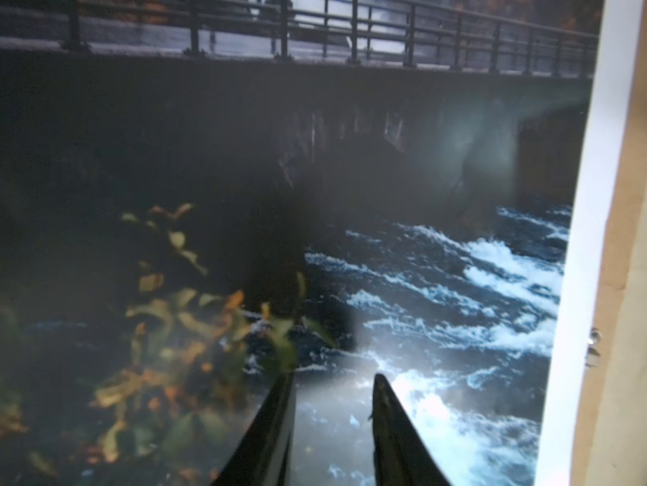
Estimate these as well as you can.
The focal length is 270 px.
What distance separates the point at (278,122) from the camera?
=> 96 millimeters
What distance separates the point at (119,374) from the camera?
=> 102 millimeters
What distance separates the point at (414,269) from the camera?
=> 109 millimeters
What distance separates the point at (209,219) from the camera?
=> 98 millimeters
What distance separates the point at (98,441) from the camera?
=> 105 millimeters
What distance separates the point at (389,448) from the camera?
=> 69 millimeters
